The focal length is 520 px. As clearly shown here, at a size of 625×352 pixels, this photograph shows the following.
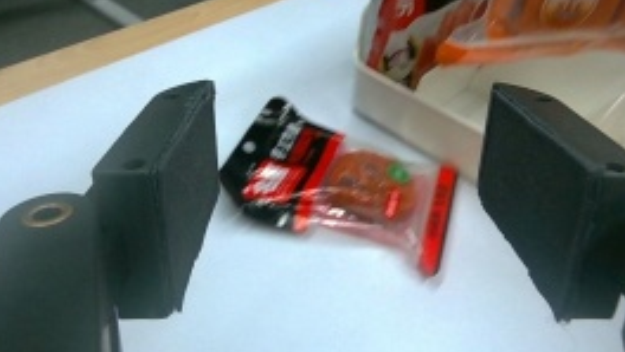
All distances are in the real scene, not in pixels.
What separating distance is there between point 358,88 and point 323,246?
0.147 metres

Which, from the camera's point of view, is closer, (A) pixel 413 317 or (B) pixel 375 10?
(A) pixel 413 317

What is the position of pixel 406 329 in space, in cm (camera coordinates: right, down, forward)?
(5.3, 8.6, 29.3)

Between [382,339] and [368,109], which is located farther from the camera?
[368,109]

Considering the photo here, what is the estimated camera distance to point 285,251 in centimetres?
32.1

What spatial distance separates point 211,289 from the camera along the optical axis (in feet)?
0.968

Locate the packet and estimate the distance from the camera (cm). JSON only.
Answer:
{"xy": [339, 180], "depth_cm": 34.5}

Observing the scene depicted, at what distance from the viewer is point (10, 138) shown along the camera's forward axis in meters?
0.361

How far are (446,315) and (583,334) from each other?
0.083m

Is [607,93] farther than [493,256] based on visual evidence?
Yes

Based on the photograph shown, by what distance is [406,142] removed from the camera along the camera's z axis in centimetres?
41.6

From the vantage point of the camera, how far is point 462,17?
1.333ft

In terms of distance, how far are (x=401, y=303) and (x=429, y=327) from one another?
20mm

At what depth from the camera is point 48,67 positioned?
0.453 meters

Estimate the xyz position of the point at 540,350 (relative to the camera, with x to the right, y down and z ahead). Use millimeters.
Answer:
(129, 99, 294)

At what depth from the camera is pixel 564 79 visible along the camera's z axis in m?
0.430

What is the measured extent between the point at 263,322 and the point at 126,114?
20.5 centimetres

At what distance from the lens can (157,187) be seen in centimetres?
6.9
